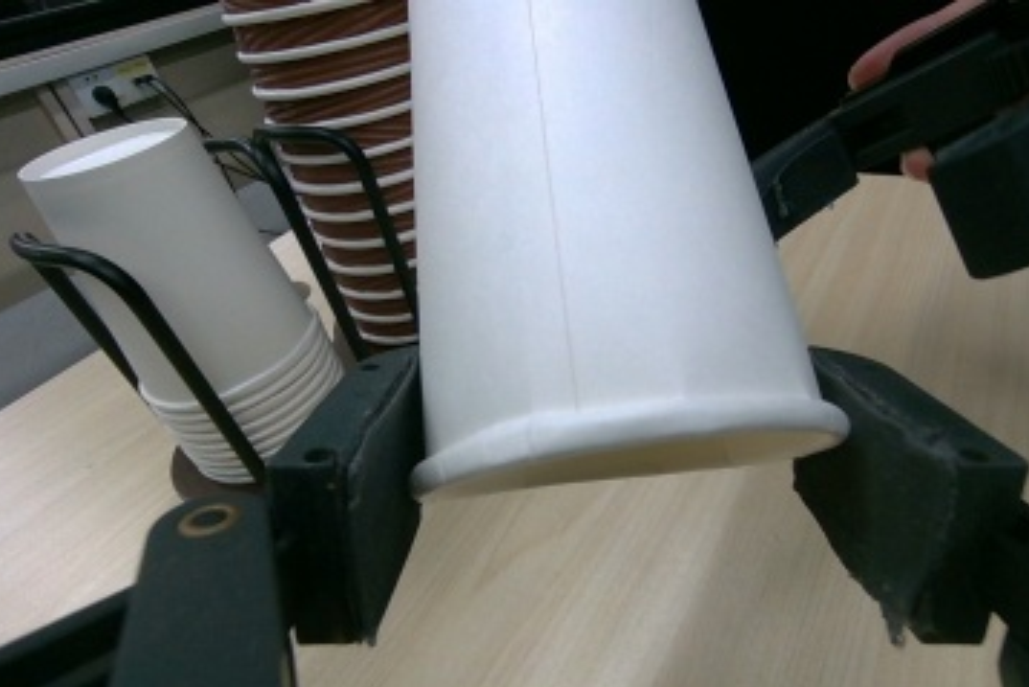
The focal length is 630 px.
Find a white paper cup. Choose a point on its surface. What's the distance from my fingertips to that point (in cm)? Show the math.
Where the fingertips would meet: pixel (616, 387), depth: about 11.4 cm
White paper cup: pixel (616, 352), depth: about 6.6 cm
Forward = object depth - fingertip depth = 6.6 - 11.4 = -4.8 cm
Right of the fingertips: about -0.4 cm
Down from the fingertips: about -0.7 cm
Distance = sqrt(forward^2 + right^2 + down^2) = sqrt((-4.8)^2 + (-0.4)^2 + (-0.7)^2) = 4.9 cm
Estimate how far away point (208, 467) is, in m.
0.261
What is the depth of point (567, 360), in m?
0.067
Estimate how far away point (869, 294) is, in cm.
31.5
